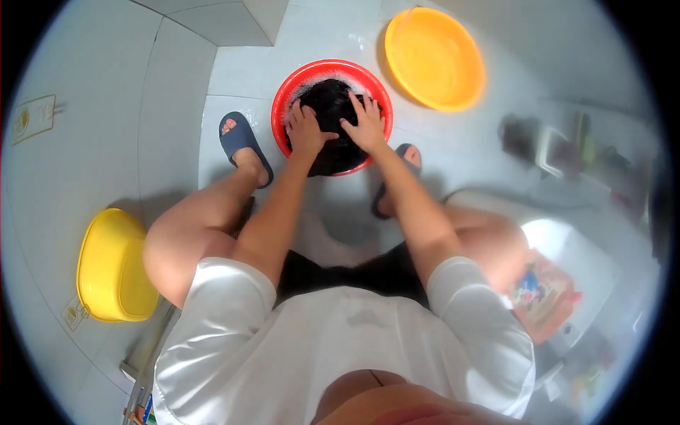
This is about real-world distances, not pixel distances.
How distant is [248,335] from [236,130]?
2.138 feet

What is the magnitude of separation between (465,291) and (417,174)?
56.6cm

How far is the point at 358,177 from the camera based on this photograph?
0.798 m

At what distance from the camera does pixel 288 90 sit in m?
0.589

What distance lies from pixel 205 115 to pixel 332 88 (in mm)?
476

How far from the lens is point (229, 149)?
0.665 meters

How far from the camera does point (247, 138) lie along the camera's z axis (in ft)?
2.238

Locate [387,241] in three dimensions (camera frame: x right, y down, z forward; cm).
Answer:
(22.0, 13.1, 84.5)

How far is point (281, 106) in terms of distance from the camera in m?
0.609

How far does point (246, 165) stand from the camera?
0.630 metres

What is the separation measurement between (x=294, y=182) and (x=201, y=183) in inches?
20.87

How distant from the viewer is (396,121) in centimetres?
73.6

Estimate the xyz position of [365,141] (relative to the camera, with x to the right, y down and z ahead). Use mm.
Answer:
(79, -158, 499)

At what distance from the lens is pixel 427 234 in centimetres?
35.2

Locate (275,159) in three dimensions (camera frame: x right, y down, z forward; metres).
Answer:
(-0.215, -0.186, 0.795)

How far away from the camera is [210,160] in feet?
2.261
